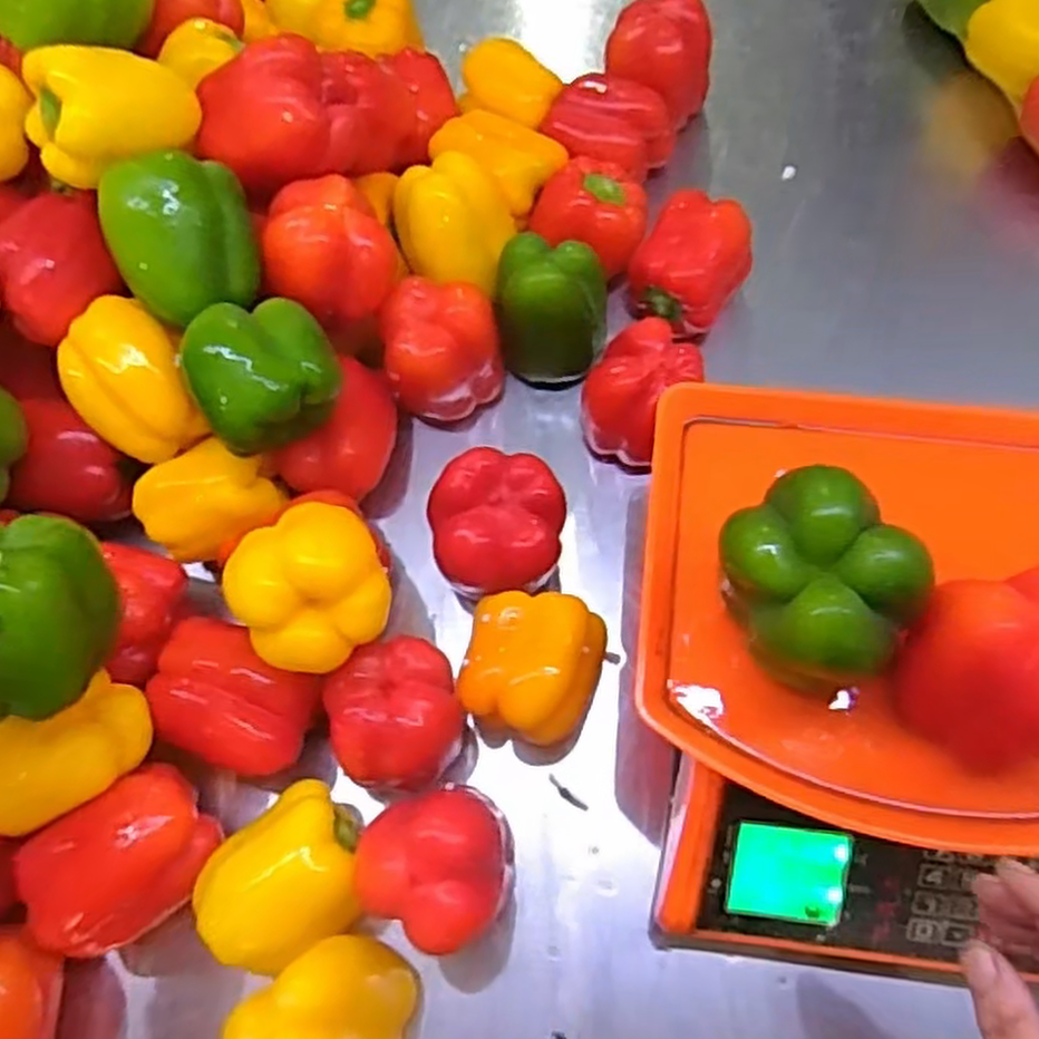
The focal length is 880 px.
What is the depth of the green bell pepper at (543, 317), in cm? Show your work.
Edge pixels: (534, 232), (534, 385)
True size ≈ 10.2 cm
Size in pixels = 385 − 232 = 153 px
Distance from the camera = focal length × true size / size in pixels = 880 × 10.2 / 153 = 58.7 cm
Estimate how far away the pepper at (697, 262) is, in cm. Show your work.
Edge pixels: (729, 199), (660, 317)
True size ≈ 9.7 cm
Size in pixels = √((729 − 660)² + (317 − 199)²) = 137 px
Distance from the camera = focal length × true size / size in pixels = 880 × 9.7 / 137 = 62.3 cm
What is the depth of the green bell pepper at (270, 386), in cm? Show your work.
Edge pixels: (183, 374), (342, 375)
True size ≈ 9.1 cm
Size in pixels = √((342 − 183)² + (375 − 374)²) = 159 px
Distance from the camera = focal length × true size / size in pixels = 880 × 9.1 / 159 = 50.4 cm
